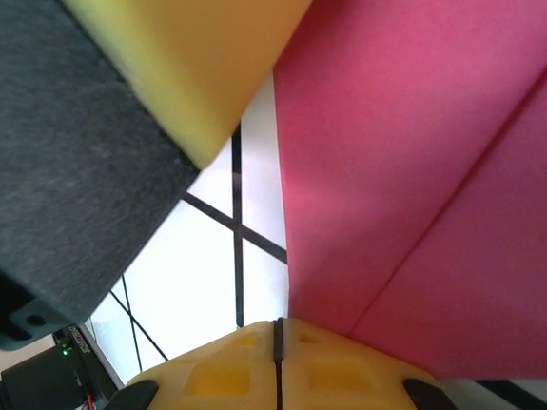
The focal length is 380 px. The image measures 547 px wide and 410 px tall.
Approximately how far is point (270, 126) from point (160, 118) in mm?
44

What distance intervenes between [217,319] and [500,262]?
0.095 meters

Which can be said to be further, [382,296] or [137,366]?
[137,366]

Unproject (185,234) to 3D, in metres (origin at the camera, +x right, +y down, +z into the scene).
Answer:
(-0.029, 0.010, 0.126)

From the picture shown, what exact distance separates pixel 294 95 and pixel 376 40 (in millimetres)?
19

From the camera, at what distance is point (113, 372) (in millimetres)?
325

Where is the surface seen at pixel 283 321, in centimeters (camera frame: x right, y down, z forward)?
(0.2, 2.7, 8.7)

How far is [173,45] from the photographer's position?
3.5 centimetres

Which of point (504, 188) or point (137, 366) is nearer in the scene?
point (504, 188)

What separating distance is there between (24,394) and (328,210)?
36.8cm

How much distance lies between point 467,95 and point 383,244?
0.092ft

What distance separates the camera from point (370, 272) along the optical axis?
70mm

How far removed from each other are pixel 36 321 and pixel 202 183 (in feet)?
0.186

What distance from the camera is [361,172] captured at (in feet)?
0.213

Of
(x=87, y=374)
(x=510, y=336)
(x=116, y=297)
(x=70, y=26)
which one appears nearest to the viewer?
(x=70, y=26)

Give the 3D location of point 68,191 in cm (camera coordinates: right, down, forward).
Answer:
(-2.3, -0.1, 4.1)

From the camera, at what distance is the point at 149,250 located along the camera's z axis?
6.17 inches

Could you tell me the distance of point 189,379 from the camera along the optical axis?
6.5 cm

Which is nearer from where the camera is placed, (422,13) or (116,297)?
(422,13)

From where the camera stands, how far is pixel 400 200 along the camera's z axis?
0.061m

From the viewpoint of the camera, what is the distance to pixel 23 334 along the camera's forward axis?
6.2 centimetres

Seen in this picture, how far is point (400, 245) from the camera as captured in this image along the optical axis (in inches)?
2.51

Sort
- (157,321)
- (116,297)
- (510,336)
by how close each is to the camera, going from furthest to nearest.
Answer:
1. (116,297)
2. (157,321)
3. (510,336)
